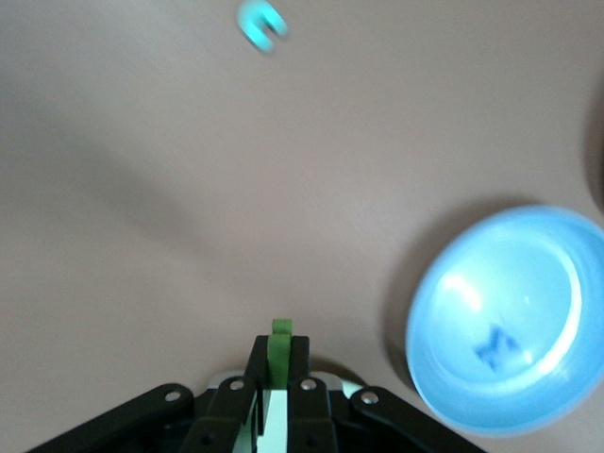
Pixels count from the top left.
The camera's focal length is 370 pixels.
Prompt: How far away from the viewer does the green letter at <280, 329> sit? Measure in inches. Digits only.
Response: 6.0

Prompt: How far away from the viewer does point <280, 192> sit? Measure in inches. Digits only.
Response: 10.5

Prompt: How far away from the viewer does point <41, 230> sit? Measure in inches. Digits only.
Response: 9.8

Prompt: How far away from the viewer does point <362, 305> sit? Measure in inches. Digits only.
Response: 11.7

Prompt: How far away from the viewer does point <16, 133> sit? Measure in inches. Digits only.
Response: 9.2

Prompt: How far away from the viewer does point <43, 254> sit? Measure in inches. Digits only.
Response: 9.9

